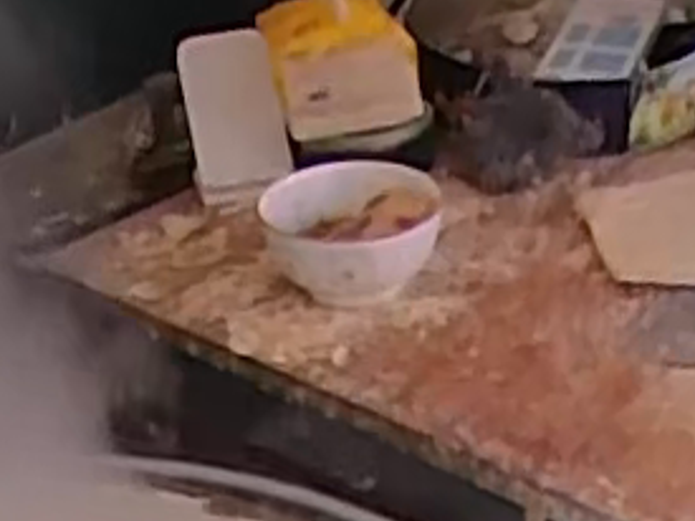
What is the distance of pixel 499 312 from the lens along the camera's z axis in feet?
3.114

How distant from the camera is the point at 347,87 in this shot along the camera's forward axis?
107.8 cm

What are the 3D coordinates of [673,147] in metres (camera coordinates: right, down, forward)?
(0.242, -0.084, 1.112)

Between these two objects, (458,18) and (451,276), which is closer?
(451,276)

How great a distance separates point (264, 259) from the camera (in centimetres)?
103.9

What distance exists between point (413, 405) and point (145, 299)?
246mm

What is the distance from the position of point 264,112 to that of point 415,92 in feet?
0.392

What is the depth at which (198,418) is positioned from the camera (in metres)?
1.203

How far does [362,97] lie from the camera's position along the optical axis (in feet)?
3.555

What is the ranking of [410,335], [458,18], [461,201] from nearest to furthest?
[410,335] < [461,201] < [458,18]

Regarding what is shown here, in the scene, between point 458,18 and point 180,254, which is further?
point 458,18

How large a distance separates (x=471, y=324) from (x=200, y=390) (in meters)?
0.332

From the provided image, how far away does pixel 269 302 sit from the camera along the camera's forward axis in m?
0.993

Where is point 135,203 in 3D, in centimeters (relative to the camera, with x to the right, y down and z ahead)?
(-17.0, -4.6, 120.5)

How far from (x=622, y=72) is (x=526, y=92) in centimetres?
8.0

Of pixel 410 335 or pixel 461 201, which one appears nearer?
pixel 410 335

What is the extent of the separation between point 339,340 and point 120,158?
1.242ft

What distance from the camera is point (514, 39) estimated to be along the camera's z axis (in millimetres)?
1326

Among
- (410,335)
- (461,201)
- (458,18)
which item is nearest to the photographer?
(410,335)

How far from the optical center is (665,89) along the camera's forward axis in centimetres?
110.1

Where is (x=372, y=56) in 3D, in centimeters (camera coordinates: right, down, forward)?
(1.8, -14.8, 109.0)

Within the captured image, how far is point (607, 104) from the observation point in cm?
110.3

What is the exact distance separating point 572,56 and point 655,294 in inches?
13.48
